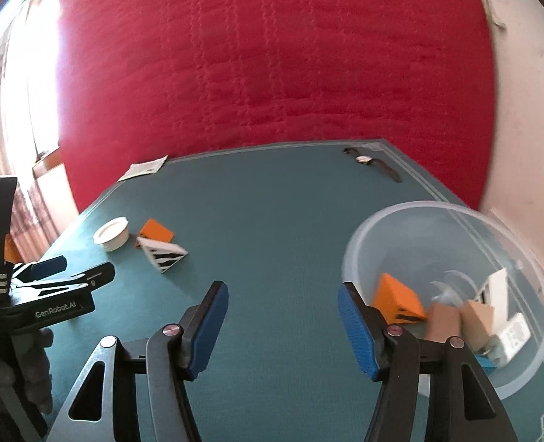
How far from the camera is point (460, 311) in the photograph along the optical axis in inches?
4.81

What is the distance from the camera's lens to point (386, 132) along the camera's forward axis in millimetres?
553

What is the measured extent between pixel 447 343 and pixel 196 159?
62.3 centimetres

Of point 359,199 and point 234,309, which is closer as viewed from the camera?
point 234,309

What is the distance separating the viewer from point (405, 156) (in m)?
0.449

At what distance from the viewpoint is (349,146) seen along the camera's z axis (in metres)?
0.521

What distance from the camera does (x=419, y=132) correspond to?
536 mm

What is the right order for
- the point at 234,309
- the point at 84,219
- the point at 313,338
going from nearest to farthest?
the point at 313,338 < the point at 234,309 < the point at 84,219

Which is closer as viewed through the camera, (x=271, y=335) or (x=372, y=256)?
(x=271, y=335)

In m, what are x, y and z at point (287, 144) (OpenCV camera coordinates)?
(0.039, -0.202, 0.577)

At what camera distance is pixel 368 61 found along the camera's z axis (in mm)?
455

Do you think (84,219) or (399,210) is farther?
(84,219)

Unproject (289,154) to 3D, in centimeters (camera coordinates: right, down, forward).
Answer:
(4.0, -15.3, 50.5)

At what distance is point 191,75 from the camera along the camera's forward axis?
509 millimetres

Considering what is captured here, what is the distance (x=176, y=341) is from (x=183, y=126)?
64.6 centimetres

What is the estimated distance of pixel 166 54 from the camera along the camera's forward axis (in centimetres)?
47.0

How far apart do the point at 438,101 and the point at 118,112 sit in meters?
1.000

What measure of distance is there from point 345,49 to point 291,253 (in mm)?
551

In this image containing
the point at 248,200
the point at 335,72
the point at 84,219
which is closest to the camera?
the point at 248,200

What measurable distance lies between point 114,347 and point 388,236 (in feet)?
0.779

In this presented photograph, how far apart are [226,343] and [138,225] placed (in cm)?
26.5

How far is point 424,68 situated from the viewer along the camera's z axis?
43.0cm

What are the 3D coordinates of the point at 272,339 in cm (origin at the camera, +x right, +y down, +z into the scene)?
(0.0, 9.1, 15.8)
